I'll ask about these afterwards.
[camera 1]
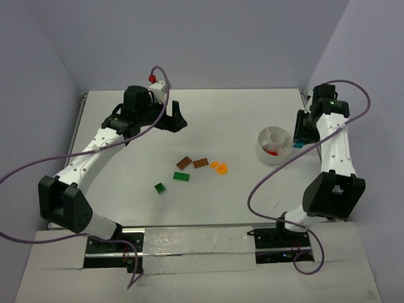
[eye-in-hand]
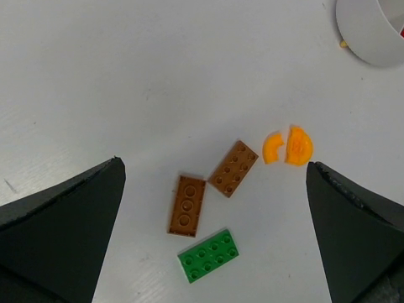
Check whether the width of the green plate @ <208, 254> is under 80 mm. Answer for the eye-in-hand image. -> Yes
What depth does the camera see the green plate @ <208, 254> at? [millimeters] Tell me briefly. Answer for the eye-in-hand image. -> The z-distance from the camera to the green plate @ <208, 254> is 367 mm.
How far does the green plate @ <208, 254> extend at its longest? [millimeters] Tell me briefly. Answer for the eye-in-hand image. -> Physically, the green plate @ <208, 254> is about 64 mm in length.
